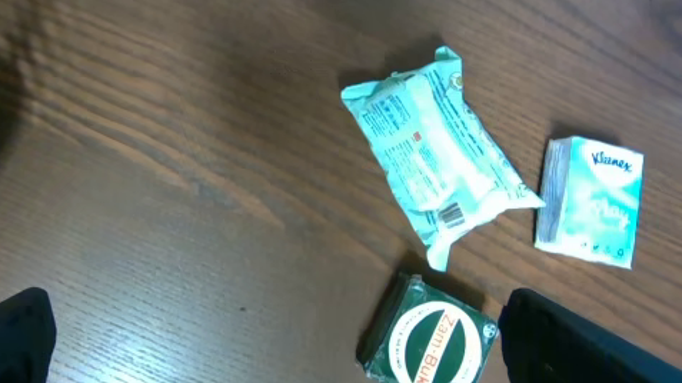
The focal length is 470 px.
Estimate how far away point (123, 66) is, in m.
0.30
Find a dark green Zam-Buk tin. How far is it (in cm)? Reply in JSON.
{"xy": [431, 336], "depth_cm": 26.9}
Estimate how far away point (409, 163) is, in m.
0.28
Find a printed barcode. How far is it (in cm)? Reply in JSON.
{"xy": [452, 216], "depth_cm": 27.2}
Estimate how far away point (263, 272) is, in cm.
28.9
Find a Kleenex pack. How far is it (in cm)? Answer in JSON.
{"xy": [592, 170], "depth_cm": 28.7}
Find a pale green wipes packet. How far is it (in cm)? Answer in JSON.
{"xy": [456, 185], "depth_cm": 27.2}
